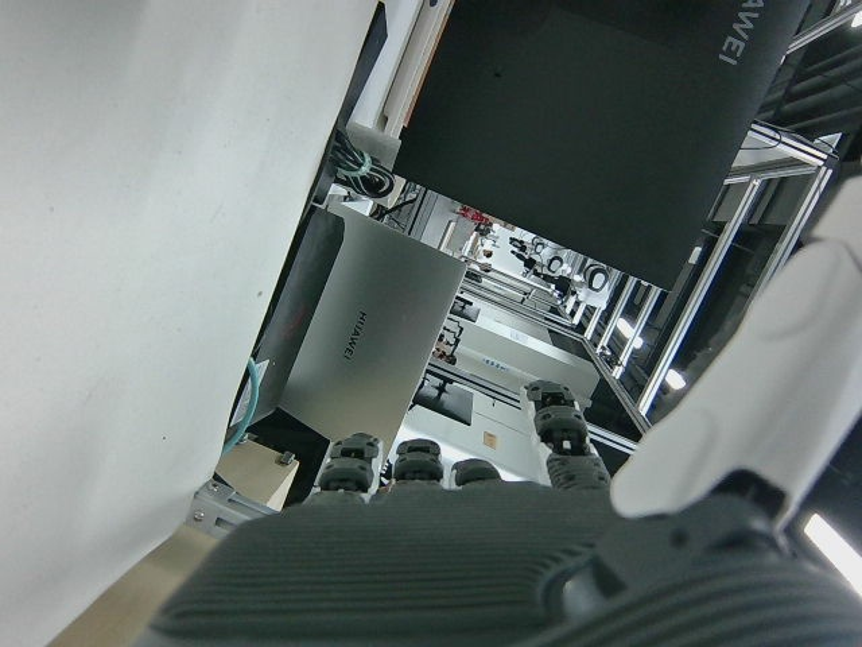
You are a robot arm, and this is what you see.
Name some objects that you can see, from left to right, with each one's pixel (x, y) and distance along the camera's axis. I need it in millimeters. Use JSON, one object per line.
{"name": "black cable bundle", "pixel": [356, 169], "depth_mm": 615}
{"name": "silver Huawei laptop", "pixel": [383, 306], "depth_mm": 826}

